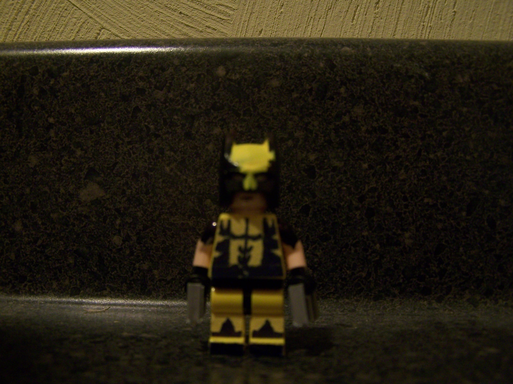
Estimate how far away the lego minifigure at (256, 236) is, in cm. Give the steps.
Edge pixels: (267, 138), (260, 353)
Physical size ≈ 4.6 cm
Apparent size = √((267 - 260)² + (353 - 138)²) = 215 px
Focal length ≈ 560 px
Depth = focal length · physical size / apparent size = 560 · 4.6 / 215 = 12.0 cm
